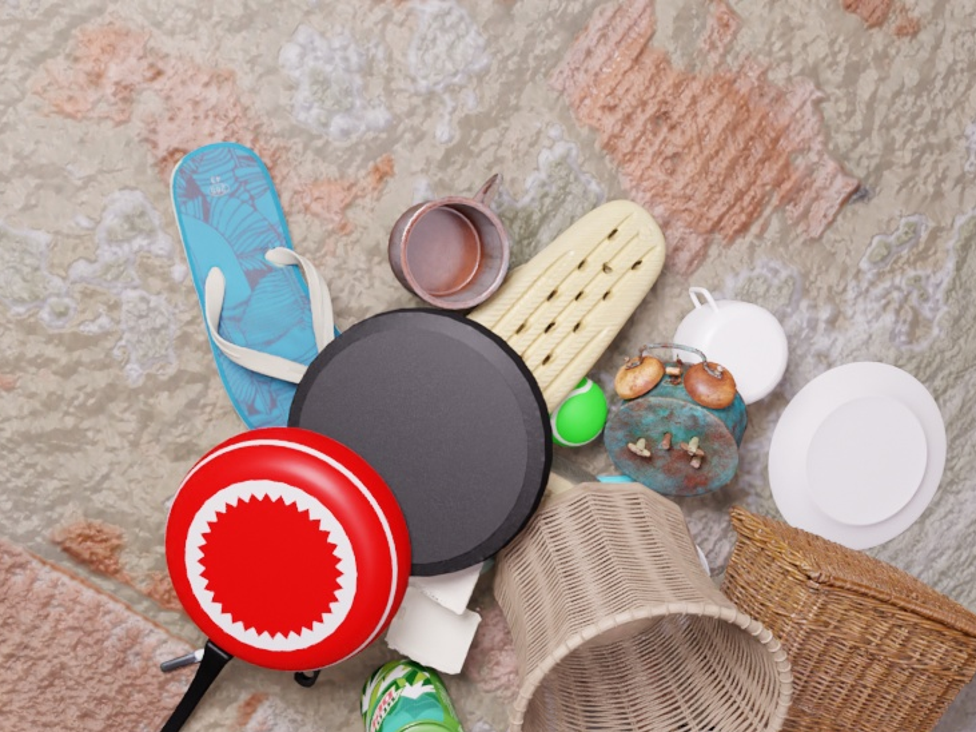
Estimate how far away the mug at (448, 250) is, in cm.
103.5
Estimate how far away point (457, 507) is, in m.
1.013
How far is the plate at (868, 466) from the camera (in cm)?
120.0
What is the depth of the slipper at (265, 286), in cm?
104.2
